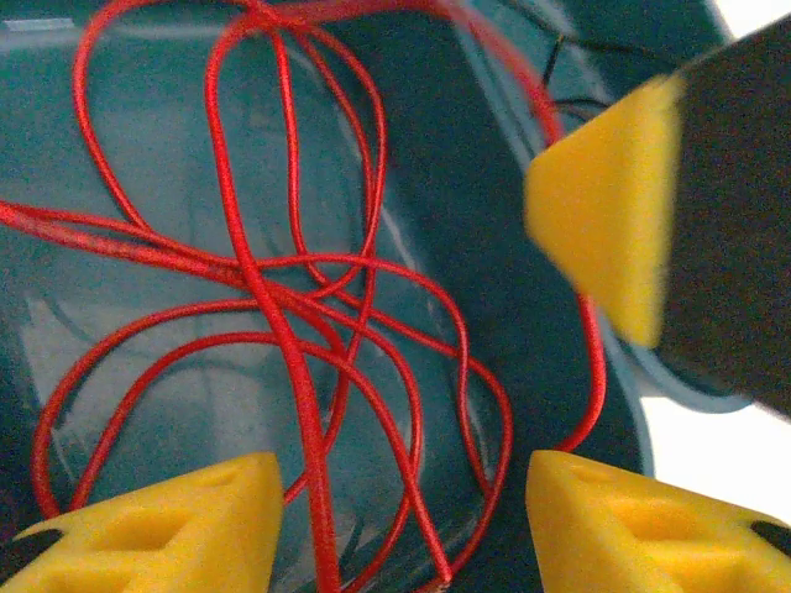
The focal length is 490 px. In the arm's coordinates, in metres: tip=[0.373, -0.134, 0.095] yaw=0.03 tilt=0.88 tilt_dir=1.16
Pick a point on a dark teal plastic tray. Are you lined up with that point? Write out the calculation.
Dark teal plastic tray: at (451, 219)
Spot straight below the gripper: (302, 470)
Error right in the picture ≈ 0.045 m
Error up in the picture ≈ 0.088 m
Picture right, in the arm's axes = (cos(yaw), sin(yaw)) = (cos(0.03), sin(0.03)) = (1.000, 0.030)
Picture up, in the arm's axes = (-sin(yaw), cos(yaw)) = (-0.030, 1.000)
Move = error right · picture right + error up · picture up = 0.045 · (1.000, 0.030) + 0.088 · (-0.030, 1.000) = (0.042, 0.089) m
Target = tip + move = (0.373, -0.134) + (0.042, 0.089) = (0.415, -0.045) m
Distance to move = √(0.042² + 0.089²) = 0.098 m
Lined up (within 0.02 m)? 0.098 ≥ 0.02, so no
